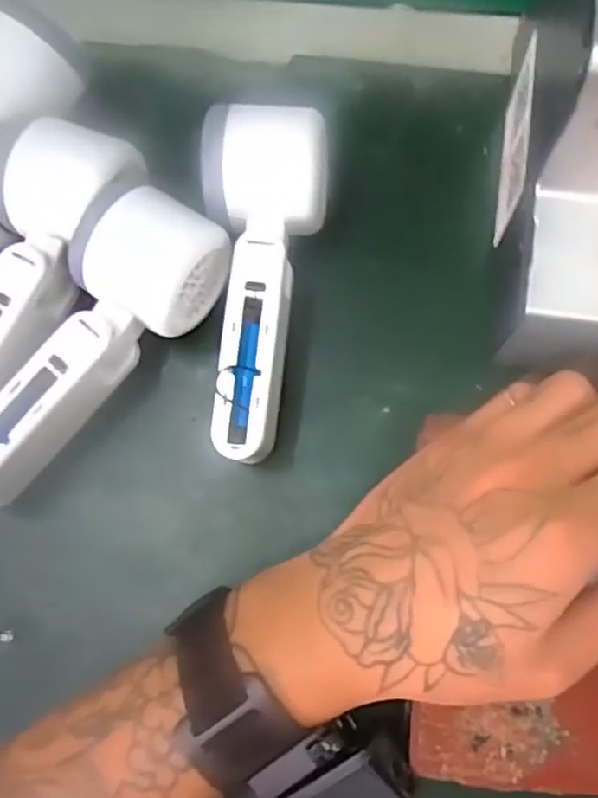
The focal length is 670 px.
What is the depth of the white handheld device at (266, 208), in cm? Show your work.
Opposite edges: (259, 104), (259, 462)
Actual size ≈ 16.6 cm
Size in the image = 462 − 104 = 358 px
Depth = focal length × actual size ÷ size in the image = 670 × 16.6 ÷ 358 = 31.1 cm
